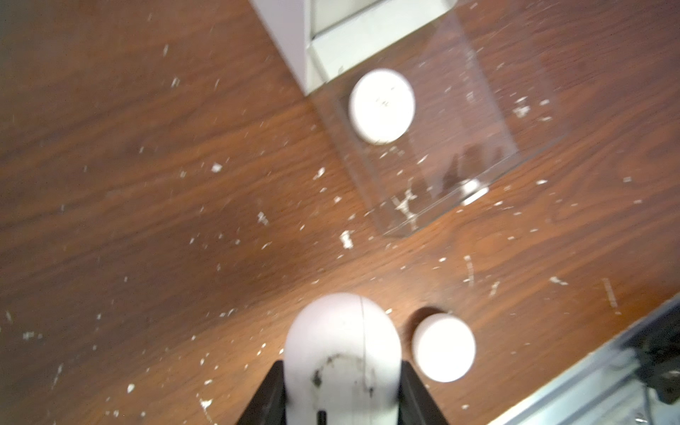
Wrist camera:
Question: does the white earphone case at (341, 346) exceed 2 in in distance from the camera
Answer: yes

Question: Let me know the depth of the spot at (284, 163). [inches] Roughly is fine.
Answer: 7 in

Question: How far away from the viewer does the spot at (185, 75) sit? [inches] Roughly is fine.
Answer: 7 in

